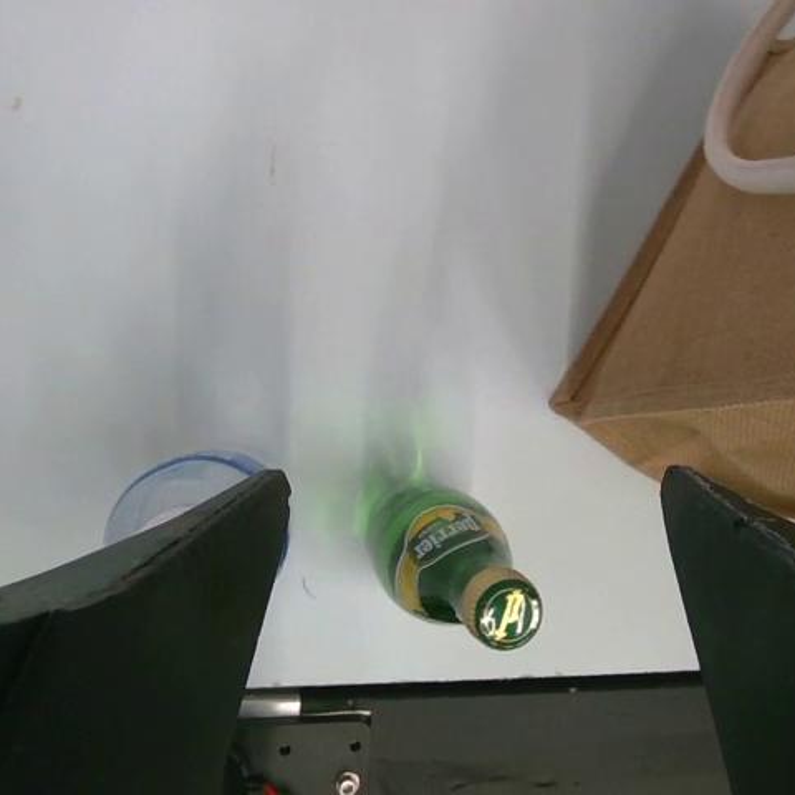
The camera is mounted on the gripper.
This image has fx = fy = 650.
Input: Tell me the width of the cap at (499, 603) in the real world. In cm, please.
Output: Around 2.9 centimeters across.
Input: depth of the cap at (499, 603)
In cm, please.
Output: Maybe 22.7 centimeters.
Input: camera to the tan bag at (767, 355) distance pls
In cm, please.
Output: It's about 26.8 centimeters away.
